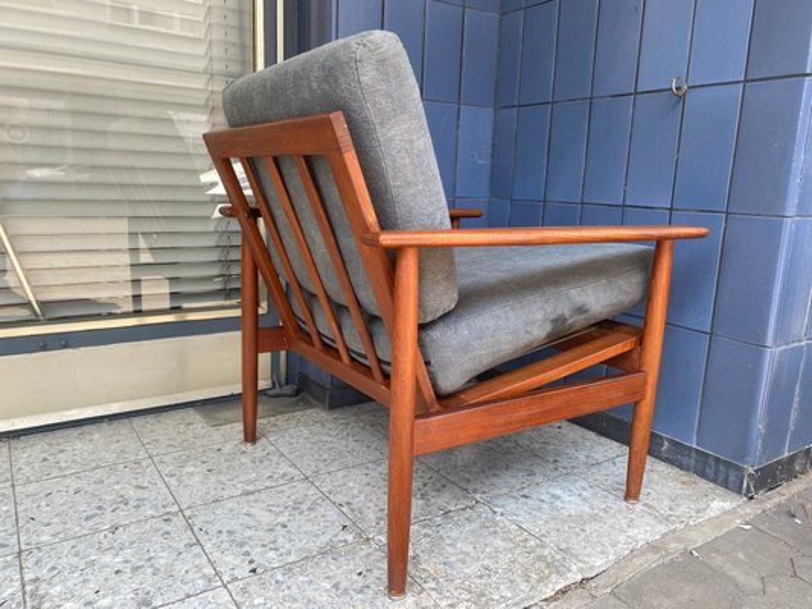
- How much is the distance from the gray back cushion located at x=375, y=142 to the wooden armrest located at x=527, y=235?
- 30 cm
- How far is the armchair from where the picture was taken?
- 151 cm
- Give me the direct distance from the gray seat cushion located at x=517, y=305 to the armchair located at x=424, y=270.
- 22 cm
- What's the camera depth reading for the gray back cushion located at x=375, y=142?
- 143 cm
